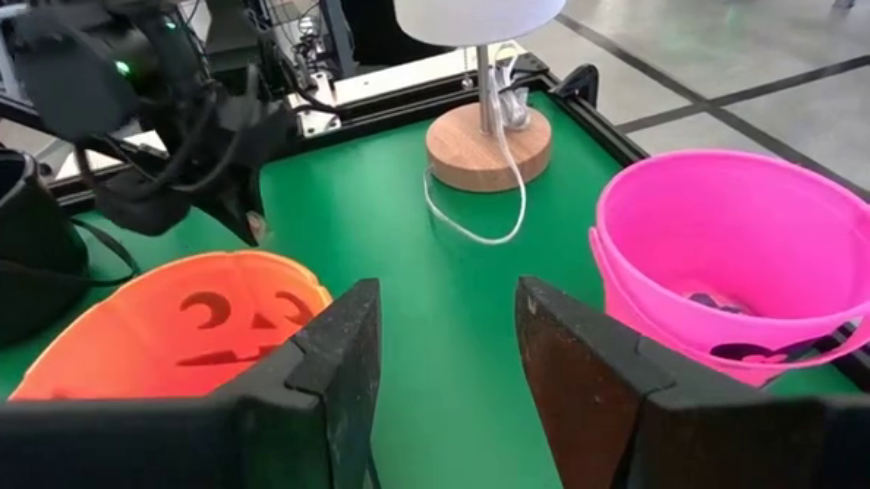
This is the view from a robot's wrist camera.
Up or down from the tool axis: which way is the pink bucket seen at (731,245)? down
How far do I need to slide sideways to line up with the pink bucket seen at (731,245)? 230 mm right
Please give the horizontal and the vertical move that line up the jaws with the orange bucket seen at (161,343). 171 mm left, 133 mm down
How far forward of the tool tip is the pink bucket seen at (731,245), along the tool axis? about 220 mm
